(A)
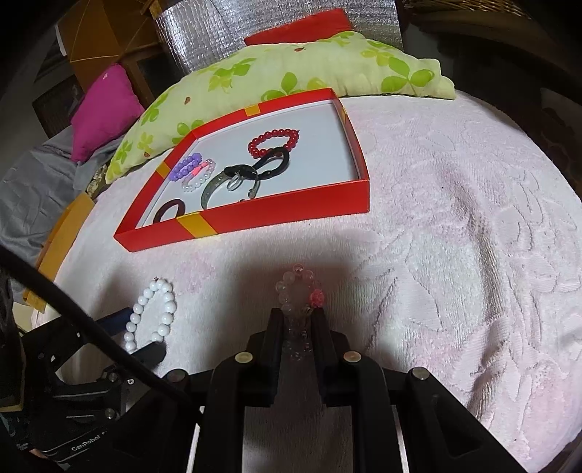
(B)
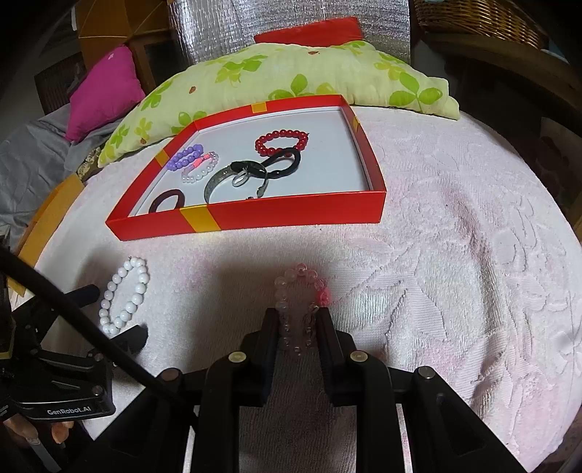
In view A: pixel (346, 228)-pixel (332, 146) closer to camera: pixel (346, 228)
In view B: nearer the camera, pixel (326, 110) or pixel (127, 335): pixel (127, 335)
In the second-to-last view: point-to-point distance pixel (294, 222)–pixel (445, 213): 0.12 meters
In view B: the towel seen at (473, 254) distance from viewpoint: 0.13 meters
